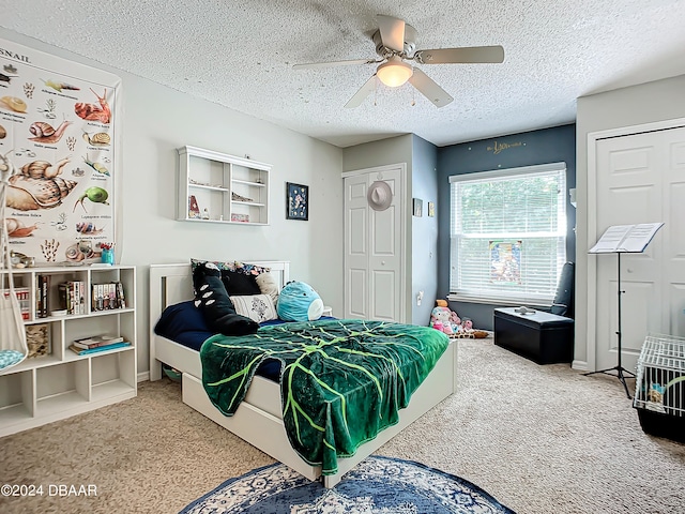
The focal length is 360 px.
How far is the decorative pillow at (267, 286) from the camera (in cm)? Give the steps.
Endpoints: (260, 273), (276, 304)
True size ~ 34.3 cm
Size in pixels = sqrt((276 - 260)**2 + (304 - 273)**2) = 35 px
Distance from the camera = focal length * true size / size in pixels = 360 * 34.3 / 35 = 352.8 cm
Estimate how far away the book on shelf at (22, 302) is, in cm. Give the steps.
Endpoints: (25, 287), (25, 321)
True size ~ 21.9 cm
Size in pixels = 321 - 287 = 34 px
Distance from the camera = focal length * true size / size in pixels = 360 * 21.9 / 34 = 231.9 cm
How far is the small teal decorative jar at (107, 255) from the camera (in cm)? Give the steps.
Endpoints: (107, 243), (107, 264)
True size ~ 16.7 cm
Size in pixels = 264 - 243 = 21 px
Distance from the camera = focal length * true size / size in pixels = 360 * 16.7 / 21 = 286.3 cm
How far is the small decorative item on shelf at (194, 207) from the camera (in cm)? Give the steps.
Endpoints: (194, 195), (194, 218)
True size ~ 22.0 cm
Size in pixels = 218 - 195 = 23 px
Distance from the camera = focal length * true size / size in pixels = 360 * 22.0 / 23 = 344.3 cm
